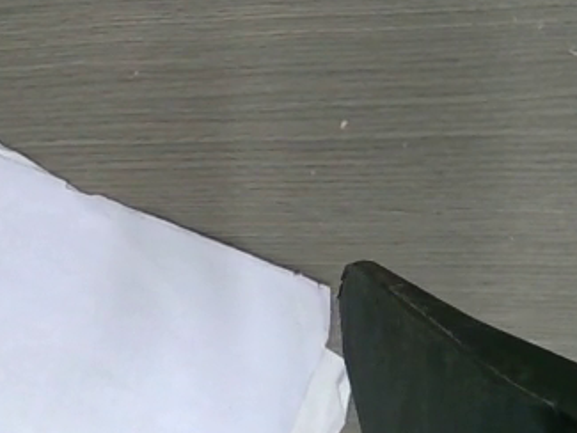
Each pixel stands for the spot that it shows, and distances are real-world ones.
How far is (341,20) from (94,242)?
0.145 meters

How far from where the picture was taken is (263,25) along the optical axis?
33.7 centimetres

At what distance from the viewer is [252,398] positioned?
337 mm

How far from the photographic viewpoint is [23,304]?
1.105 ft

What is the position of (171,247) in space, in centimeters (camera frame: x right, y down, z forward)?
(-5.2, 1.4, 33.6)

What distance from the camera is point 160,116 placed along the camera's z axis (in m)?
0.337

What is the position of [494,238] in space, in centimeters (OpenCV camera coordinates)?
(8.2, 0.9, 33.7)

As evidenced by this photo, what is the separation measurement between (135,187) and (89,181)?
0.021m

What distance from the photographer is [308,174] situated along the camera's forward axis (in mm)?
337

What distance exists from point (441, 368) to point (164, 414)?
9.87 inches

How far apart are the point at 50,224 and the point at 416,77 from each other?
17.1 centimetres

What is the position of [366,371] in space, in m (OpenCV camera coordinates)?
(0.013, 0.027, 0.139)

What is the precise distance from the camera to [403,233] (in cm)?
33.7

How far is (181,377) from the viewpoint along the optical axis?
0.337m

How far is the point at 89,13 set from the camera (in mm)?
337

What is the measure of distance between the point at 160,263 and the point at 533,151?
6.35 inches

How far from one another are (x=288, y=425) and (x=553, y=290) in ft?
0.397

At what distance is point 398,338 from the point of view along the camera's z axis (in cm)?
12.3
